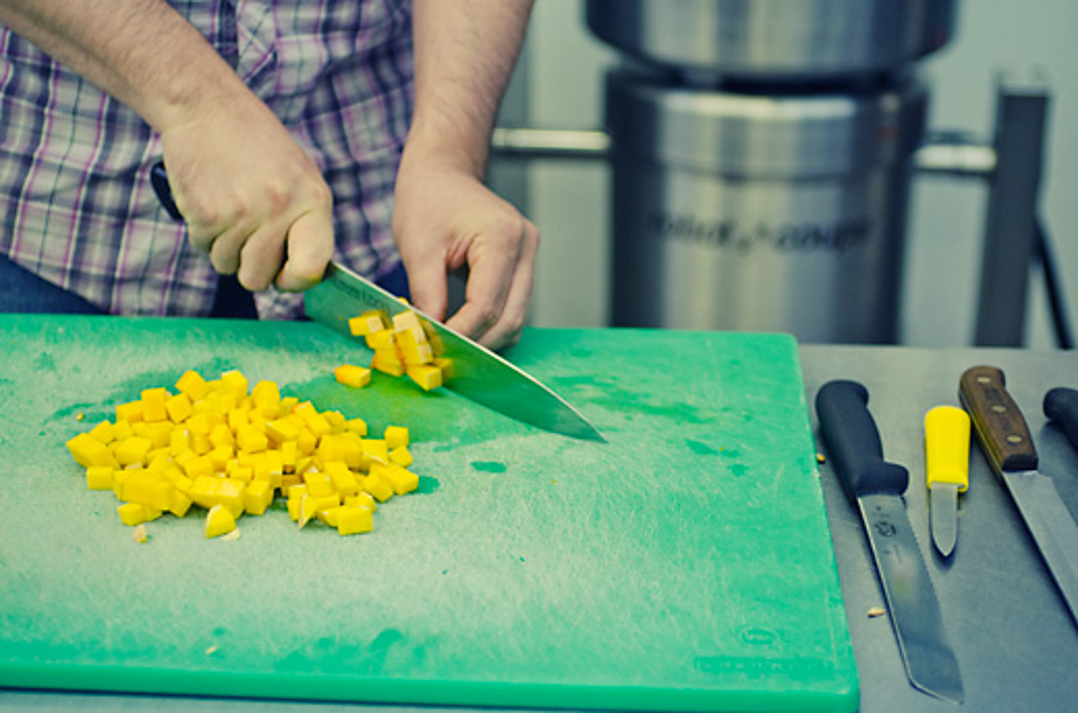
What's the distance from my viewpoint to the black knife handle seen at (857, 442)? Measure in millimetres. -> Its depth is about 1152 millimeters.
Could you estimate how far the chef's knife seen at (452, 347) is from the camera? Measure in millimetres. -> It's 1233 millimeters away.
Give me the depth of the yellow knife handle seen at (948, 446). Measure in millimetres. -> The yellow knife handle seen at (948, 446) sits about 1160 millimeters away.
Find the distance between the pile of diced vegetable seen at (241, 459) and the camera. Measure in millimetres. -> Maybe 1124 millimeters.
